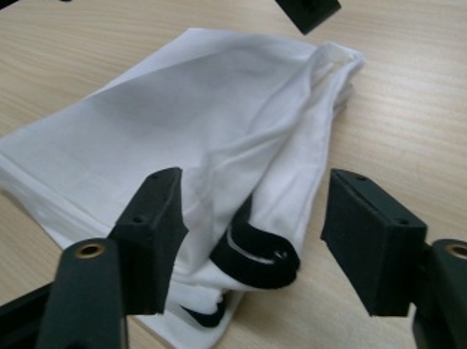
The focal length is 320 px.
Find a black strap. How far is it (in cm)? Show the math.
Position in the image: (253, 256)
Endpoints: (229, 226), (286, 284)
Apparent size = √((286 - 229)² + (284 - 226)²) = 81 px
Real size ≈ 3.1 cm
Distance from the camera = focal length × real size / apparent size = 320 × 3.1 / 81 = 12.2 cm
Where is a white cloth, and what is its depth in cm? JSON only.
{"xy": [220, 109], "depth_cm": 20.1}
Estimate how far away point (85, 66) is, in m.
0.286
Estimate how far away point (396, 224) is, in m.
0.069
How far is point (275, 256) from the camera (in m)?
0.111
